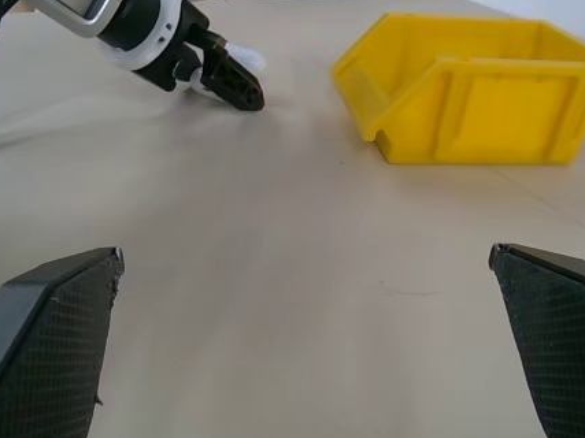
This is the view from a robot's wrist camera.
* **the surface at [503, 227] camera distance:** 32.9 centimeters.
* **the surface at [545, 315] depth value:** 8.4 centimeters.
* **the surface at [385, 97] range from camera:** 36.6 centimeters.
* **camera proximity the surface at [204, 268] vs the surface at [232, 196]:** The surface at [204, 268].
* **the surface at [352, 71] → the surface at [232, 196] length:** 16.7 centimeters.
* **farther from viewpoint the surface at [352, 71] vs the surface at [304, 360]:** The surface at [352, 71].
